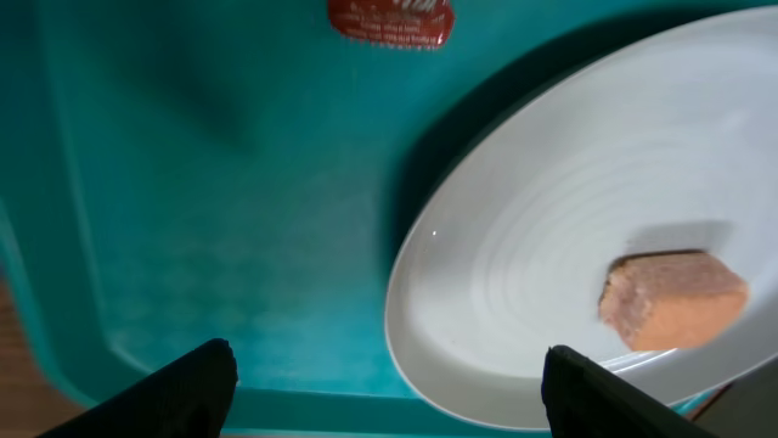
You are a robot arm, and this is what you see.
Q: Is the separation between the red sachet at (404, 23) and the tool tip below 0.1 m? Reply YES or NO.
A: YES
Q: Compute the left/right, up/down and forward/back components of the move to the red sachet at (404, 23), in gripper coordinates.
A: right 0.004 m, up 0.073 m, forward 0.028 m
